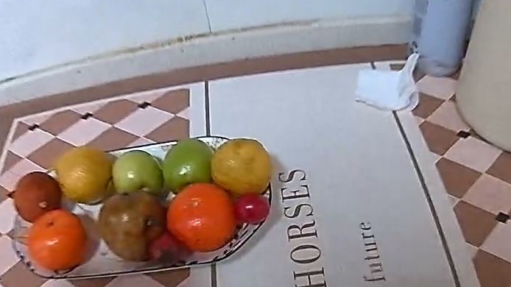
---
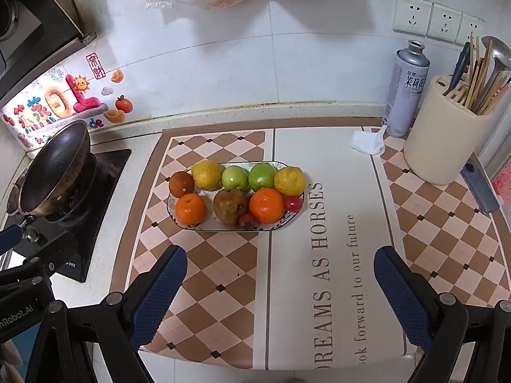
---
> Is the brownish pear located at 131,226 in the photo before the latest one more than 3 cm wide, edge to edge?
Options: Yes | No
Yes
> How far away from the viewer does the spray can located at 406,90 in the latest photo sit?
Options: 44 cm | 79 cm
44 cm
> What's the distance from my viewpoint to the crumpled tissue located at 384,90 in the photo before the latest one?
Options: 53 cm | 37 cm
53 cm
